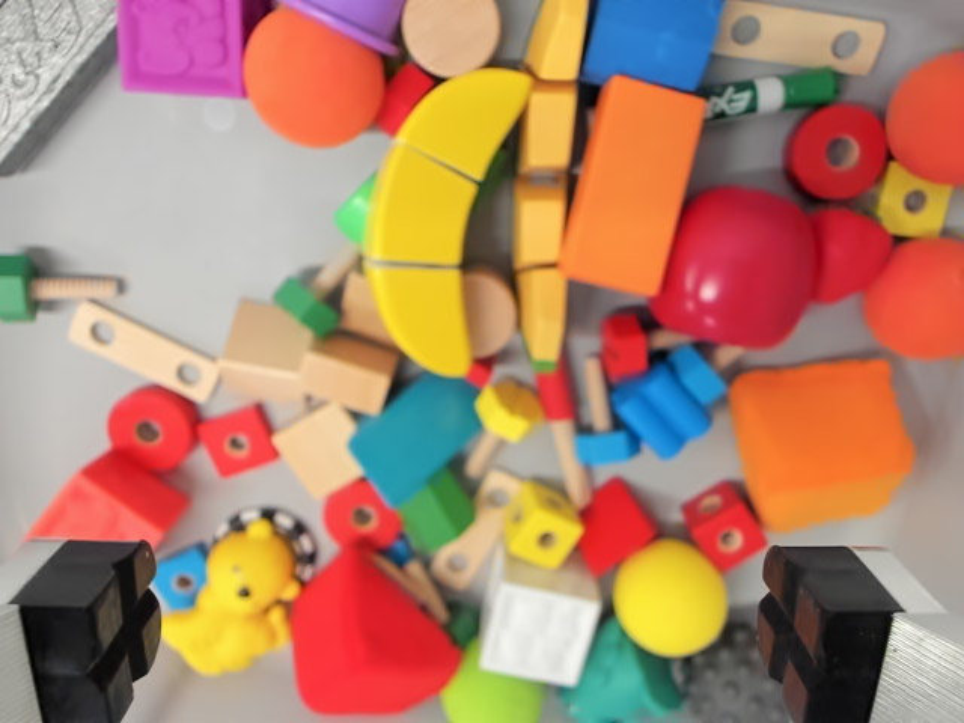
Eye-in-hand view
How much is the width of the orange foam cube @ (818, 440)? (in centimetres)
8.2cm.

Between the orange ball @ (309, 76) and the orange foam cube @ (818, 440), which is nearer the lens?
The orange ball.

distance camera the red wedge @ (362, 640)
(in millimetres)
402mm.

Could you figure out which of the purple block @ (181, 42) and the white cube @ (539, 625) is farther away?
The white cube.

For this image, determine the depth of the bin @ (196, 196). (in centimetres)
40.6cm.

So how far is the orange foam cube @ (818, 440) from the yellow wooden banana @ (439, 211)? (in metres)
0.223m.

